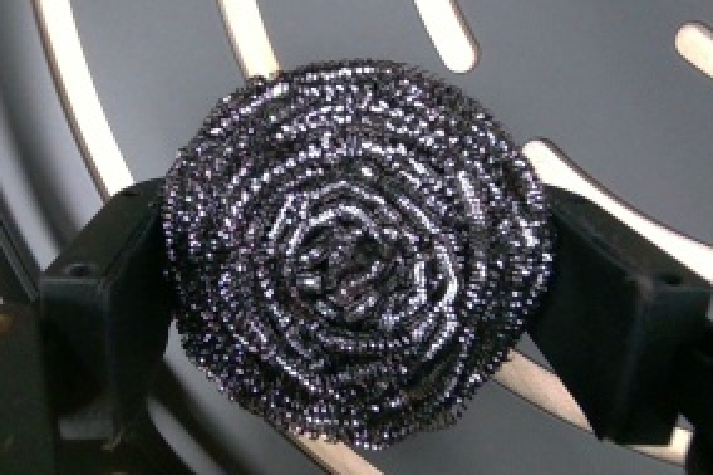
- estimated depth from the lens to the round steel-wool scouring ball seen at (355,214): 2.7 inches
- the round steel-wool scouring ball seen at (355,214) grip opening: 2.0 inches
